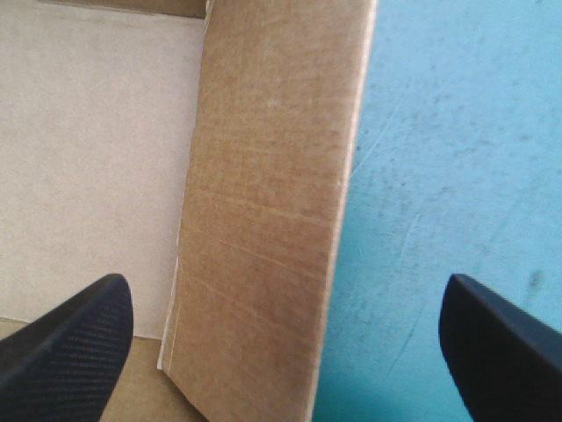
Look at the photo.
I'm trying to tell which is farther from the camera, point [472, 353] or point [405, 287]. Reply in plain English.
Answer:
Out of point [472, 353] and point [405, 287], the one further from the camera is point [405, 287].
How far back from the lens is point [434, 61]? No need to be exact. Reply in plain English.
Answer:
From the viewpoint of this photo, point [434, 61] is 232 millimetres away.
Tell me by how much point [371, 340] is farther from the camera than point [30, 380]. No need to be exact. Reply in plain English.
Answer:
Behind point [30, 380], at a greater camera distance, sits point [371, 340], by 168 millimetres.
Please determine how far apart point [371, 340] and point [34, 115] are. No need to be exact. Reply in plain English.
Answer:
Measured point to point, point [371, 340] and point [34, 115] are 226 millimetres apart.
